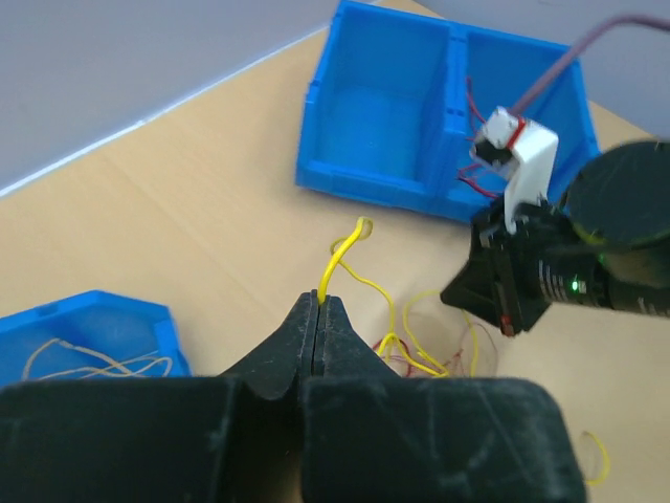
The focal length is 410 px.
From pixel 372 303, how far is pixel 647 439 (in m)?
0.28

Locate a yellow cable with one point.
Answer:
[343,250]

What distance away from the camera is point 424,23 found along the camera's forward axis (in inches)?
19.74

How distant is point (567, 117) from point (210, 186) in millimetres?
419

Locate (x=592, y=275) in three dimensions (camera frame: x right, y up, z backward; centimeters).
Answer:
(15.8, -1.1, -25.3)

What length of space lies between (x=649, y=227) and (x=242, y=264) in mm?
343

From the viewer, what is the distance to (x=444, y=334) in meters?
0.41

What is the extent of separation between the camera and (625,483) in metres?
0.36

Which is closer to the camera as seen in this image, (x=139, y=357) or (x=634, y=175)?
(x=634, y=175)

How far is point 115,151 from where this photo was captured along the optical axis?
0.49m

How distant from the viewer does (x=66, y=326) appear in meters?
0.28

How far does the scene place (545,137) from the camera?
27.3cm

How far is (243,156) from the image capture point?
0.50m

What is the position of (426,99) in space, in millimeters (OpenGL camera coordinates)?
(125, 223, -576)

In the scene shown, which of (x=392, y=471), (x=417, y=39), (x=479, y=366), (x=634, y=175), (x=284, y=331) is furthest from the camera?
(x=417, y=39)

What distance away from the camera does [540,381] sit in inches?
15.58

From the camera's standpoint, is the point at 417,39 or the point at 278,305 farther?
the point at 417,39

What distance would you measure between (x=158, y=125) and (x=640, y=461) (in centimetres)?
62.9
